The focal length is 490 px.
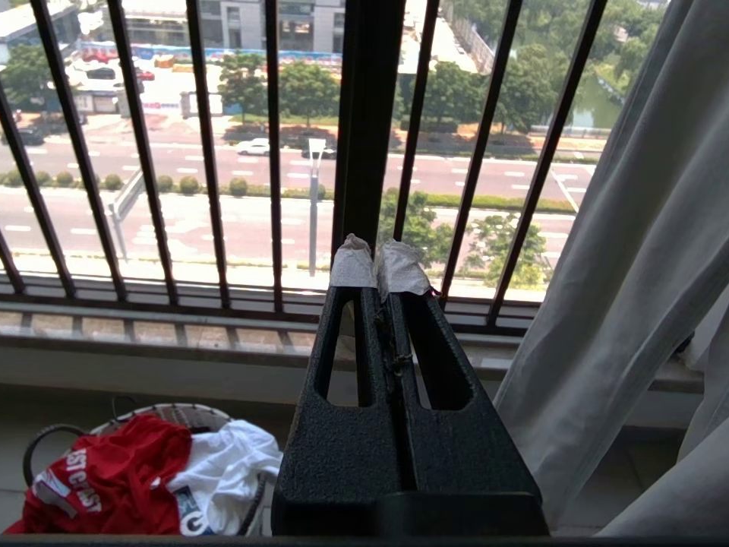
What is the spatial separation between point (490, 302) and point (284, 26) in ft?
2.357

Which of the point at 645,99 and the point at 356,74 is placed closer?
the point at 645,99

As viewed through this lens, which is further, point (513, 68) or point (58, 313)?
point (58, 313)

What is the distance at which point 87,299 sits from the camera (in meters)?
1.120

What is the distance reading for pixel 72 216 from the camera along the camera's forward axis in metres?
1.053

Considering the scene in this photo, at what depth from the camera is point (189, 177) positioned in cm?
97.7

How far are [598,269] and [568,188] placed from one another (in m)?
0.458

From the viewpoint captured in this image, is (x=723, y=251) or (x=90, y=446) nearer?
(x=723, y=251)

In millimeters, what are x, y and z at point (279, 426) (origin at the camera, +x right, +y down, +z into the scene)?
(-218, 390, 1259)

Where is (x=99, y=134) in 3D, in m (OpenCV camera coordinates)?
(-0.504, -0.266, 0.913)

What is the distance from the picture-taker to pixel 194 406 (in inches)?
36.15

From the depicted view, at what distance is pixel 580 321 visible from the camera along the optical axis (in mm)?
615

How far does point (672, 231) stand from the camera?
0.464m

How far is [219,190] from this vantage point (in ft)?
3.238

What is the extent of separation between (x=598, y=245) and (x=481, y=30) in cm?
42.3

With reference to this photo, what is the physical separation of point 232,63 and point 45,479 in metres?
0.712

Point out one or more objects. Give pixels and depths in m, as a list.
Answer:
- white T-shirt [225, 463]: 0.821 m
- red garment [106, 479]: 0.712 m
- laundry basket [178, 416]: 0.931 m

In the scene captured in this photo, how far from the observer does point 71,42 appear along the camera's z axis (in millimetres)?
800
